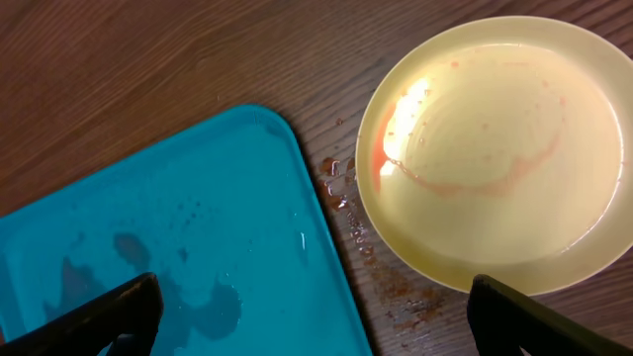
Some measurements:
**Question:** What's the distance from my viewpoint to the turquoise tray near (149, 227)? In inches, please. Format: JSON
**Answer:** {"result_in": 12.8}

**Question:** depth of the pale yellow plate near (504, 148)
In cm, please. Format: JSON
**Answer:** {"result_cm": 22.5}

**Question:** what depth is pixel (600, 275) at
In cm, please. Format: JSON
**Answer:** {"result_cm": 22.1}

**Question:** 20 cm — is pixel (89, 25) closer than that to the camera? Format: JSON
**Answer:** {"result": false}

